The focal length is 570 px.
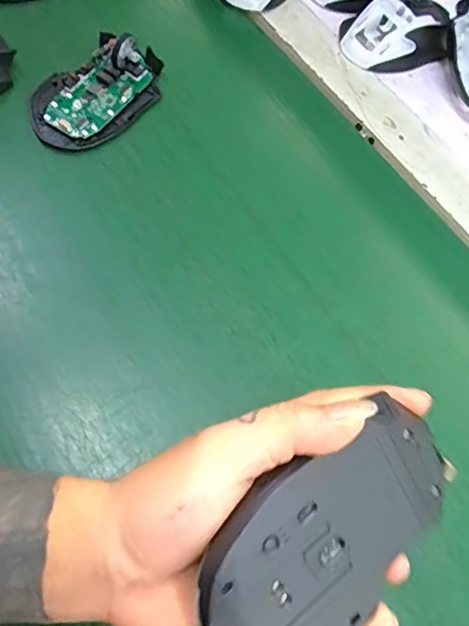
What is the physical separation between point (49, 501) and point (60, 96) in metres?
0.302

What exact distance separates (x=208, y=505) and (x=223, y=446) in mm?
21

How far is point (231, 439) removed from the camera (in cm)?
21.6

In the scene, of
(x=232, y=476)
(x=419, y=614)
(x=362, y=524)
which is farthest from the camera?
(x=419, y=614)

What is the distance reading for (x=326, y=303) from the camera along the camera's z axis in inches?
15.36

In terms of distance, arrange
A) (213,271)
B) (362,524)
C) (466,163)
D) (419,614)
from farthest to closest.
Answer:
(466,163) > (213,271) > (419,614) > (362,524)

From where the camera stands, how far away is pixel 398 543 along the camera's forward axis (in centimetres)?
24.2

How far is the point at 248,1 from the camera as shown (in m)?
0.490

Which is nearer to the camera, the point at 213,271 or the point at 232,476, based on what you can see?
the point at 232,476

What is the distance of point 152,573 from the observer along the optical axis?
0.731 ft

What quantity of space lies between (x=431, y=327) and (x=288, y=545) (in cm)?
22.6

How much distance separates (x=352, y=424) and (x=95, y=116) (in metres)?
0.312

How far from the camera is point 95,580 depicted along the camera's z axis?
0.226 meters

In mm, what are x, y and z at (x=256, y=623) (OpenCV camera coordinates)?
(8, 114, 221)

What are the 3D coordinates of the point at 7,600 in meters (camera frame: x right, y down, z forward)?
(-0.089, 0.111, 0.230)

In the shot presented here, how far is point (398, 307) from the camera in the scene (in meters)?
0.400

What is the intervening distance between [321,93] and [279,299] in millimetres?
195

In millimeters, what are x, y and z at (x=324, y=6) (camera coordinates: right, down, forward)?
(84, -286, 511)

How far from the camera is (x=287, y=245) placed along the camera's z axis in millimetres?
401

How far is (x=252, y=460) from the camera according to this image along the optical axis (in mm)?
212

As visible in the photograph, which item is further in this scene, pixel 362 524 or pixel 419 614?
pixel 419 614

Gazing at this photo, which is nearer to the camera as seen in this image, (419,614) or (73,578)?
(73,578)

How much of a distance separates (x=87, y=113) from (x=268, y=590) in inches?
13.35
